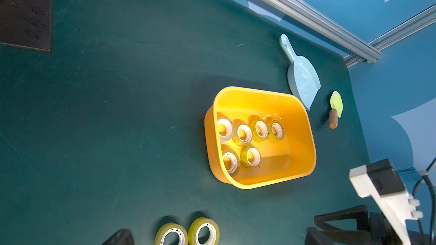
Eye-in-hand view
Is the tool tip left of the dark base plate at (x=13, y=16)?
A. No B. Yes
A. No
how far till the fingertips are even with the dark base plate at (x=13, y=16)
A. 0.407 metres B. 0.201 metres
B. 0.201 metres
